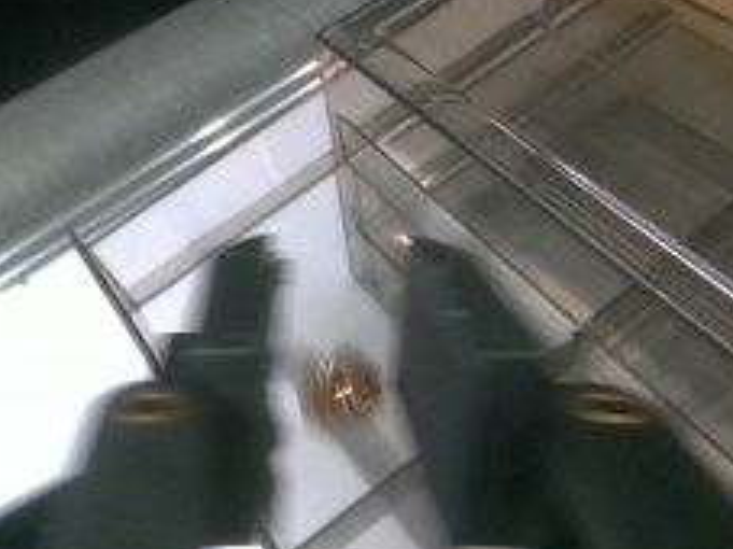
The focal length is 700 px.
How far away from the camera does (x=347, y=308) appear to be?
0.779 ft

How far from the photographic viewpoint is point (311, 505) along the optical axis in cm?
20.4

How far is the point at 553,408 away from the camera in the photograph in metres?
0.075

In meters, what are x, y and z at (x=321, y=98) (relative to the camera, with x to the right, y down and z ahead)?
(-0.020, -0.074, 0.294)

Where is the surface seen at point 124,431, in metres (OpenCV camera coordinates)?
(-0.024, 0.015, 0.066)

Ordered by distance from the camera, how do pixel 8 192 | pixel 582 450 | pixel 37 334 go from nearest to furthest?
pixel 582 450, pixel 37 334, pixel 8 192

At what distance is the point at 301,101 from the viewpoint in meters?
0.292

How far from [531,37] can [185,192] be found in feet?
0.464

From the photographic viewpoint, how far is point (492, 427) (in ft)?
0.253

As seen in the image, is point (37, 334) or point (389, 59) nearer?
point (389, 59)

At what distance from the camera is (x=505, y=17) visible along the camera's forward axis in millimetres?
179

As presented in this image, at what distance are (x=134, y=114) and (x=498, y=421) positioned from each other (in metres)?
1.284

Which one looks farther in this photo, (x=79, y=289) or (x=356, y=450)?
(x=79, y=289)

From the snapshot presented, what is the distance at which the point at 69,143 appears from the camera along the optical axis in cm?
121.4

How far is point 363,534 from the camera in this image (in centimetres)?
19.9

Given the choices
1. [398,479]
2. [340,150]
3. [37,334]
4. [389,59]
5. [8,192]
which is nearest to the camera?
[389,59]

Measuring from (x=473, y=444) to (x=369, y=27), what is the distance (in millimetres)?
104

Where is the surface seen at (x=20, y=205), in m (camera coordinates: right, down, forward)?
(-0.602, -0.121, 1.150)

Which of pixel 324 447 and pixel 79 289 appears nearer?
pixel 324 447

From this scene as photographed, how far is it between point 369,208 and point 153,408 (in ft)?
0.426

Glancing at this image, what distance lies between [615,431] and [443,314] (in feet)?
0.075

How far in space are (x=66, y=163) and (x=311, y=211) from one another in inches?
42.51

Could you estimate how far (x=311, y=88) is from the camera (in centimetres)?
29.6
